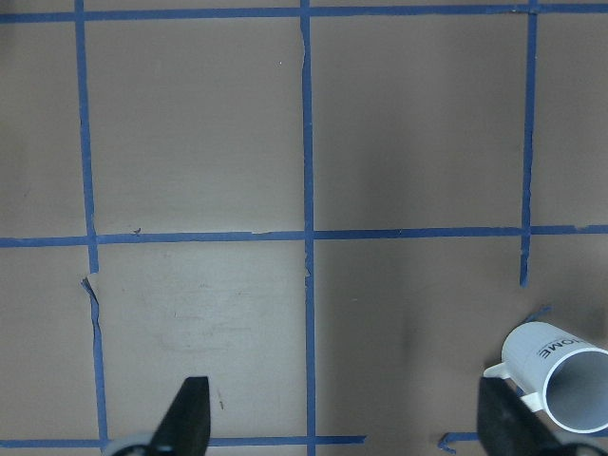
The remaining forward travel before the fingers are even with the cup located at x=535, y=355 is 10.6 inches.
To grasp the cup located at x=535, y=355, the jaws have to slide right.
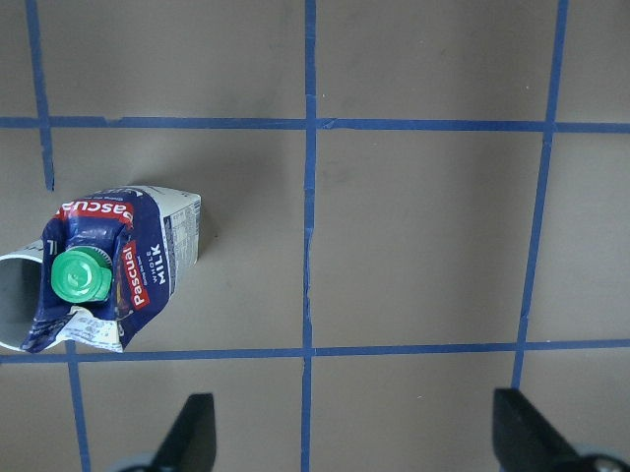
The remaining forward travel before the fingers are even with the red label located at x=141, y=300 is 5.8 inches.
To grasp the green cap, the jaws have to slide left.
